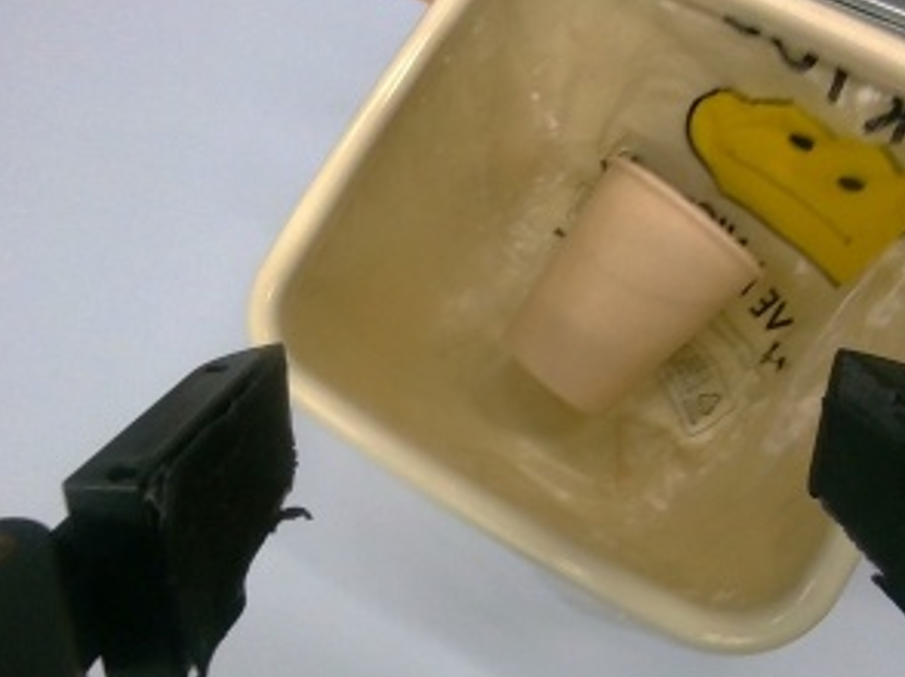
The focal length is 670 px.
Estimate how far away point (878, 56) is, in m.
0.17
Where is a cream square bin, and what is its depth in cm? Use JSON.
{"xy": [546, 75], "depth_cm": 24.3}
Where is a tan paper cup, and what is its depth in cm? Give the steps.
Pixel: (647, 269)
Opposite edges: (545, 385), (693, 208)
Size in pixels = √((693 − 545)² + (385 − 208)²) = 231 px
Real size ≈ 8.3 cm
Distance from the camera = focal length × real size / size in pixels = 670 × 8.3 / 231 = 24.1 cm
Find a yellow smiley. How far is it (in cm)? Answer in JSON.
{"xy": [823, 186], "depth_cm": 22.0}
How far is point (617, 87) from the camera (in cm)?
23.7
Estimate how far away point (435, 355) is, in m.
0.30
